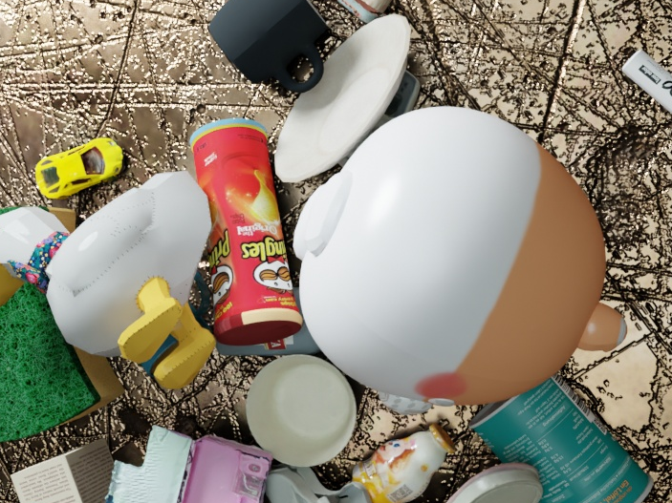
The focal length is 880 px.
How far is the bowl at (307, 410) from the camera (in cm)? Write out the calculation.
Opposite edges: (300, 354), (300, 467)
True span across the line of sight ≈ 11.8 cm
Span in the image = 467 - 354 = 113 px
Depth = focal length · true span / span in the image = 880 · 11.8 / 113 = 91.9 cm
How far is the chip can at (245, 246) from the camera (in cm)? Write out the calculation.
Opposite edges: (232, 118), (260, 343)
True span across the line of sight ≈ 22.8 cm
Span in the image = √((260 - 232)² + (343 - 118)²) = 227 px
Depth = focal length · true span / span in the image = 880 · 22.8 / 227 = 88.4 cm
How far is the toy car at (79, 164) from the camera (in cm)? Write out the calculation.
Opposite edges: (36, 184), (123, 152)
True span across the line of sight ≈ 10.3 cm
Span in the image = √((123 - 36)² + (184 - 152)²) = 93 px
Depth = focal length · true span / span in the image = 880 · 10.3 / 93 = 97.5 cm
